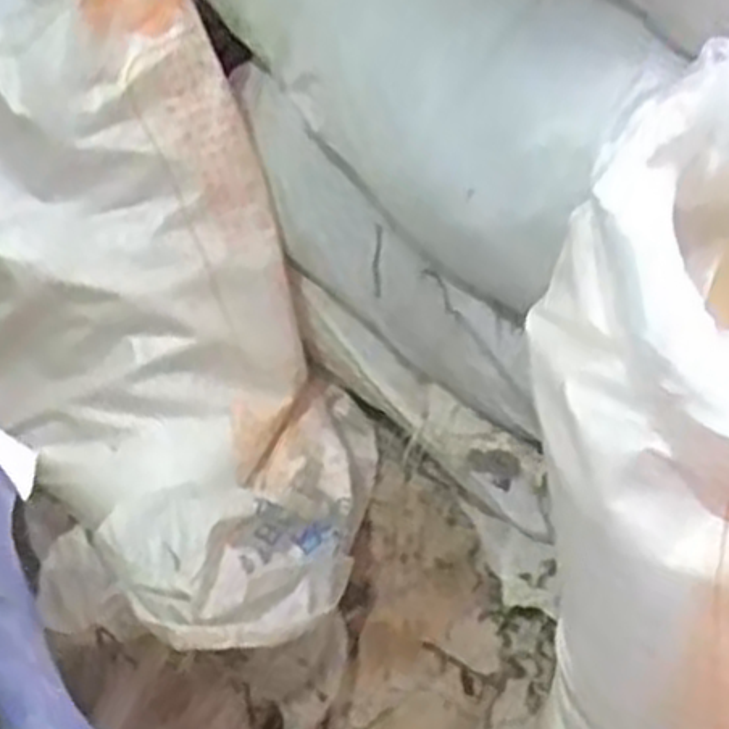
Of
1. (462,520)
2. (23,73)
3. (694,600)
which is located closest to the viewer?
(694,600)

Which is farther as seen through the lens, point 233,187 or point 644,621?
point 233,187

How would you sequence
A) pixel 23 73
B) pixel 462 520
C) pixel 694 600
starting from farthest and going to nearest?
pixel 462 520, pixel 23 73, pixel 694 600

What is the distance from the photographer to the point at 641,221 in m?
0.87

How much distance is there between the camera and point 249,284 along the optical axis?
49.12 inches

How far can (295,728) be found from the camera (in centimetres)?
123.2

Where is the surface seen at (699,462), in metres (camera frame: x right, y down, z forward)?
(0.227, 0.066, 0.800)

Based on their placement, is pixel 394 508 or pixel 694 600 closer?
pixel 694 600

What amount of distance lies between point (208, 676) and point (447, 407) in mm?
373

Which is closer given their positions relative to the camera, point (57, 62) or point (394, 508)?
point (57, 62)

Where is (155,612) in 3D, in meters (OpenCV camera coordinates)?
(-0.193, 0.229, 1.093)

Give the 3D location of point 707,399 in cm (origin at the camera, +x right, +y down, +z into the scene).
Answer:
(22.0, 2.3, 76.2)

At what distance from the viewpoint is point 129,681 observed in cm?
119.6

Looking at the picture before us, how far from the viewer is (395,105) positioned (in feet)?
3.86

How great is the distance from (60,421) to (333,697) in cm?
40.4

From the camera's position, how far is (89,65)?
3.823ft

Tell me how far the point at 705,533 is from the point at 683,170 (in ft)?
1.05

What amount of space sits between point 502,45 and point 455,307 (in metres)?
0.24

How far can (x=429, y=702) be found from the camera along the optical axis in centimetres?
121.9

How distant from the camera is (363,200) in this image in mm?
1221

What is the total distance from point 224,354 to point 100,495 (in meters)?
0.20

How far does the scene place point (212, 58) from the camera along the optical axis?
4.116ft

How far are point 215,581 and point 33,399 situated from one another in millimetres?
341
